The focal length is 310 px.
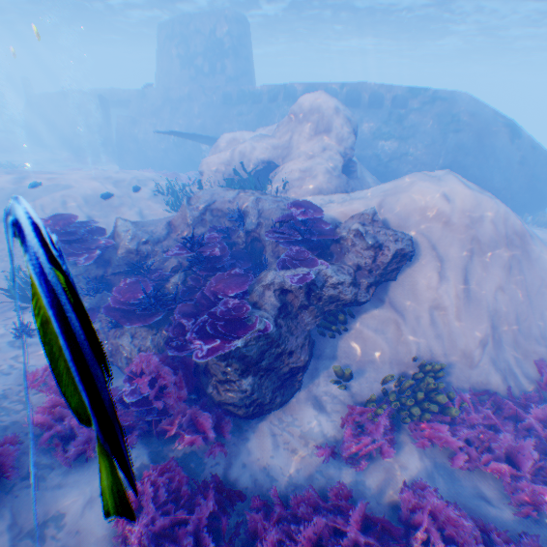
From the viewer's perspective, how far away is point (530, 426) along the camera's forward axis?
603 centimetres

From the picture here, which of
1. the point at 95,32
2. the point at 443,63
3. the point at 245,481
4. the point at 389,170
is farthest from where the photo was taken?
the point at 443,63

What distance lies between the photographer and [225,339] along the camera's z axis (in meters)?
5.43

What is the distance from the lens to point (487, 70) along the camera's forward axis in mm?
60931

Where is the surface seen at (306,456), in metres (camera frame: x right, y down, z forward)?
(0.63, 3.45, 5.66)

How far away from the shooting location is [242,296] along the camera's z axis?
6319 millimetres

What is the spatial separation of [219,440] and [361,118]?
18.1m

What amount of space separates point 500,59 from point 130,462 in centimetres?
6777

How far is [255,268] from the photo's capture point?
7.83m

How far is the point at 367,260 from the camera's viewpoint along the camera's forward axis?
695 cm

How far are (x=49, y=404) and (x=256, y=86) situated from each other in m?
21.5

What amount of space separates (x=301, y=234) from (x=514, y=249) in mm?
5185

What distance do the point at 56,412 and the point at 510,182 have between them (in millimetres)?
20056

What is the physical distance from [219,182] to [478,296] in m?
10.5

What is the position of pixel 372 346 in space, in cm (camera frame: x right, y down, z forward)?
(235, 174, 722)

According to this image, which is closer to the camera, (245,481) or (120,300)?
(245,481)

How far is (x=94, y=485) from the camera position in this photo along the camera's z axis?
4589mm

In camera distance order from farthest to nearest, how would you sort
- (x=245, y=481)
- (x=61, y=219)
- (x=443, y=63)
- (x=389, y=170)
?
(x=443, y=63) → (x=389, y=170) → (x=61, y=219) → (x=245, y=481)

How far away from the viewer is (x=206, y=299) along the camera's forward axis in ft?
22.6

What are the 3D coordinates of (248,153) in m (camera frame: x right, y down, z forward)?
(-1.05, -5.14, 13.55)

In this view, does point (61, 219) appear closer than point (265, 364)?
No

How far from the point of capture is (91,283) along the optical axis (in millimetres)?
7836

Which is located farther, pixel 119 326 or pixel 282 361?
pixel 119 326
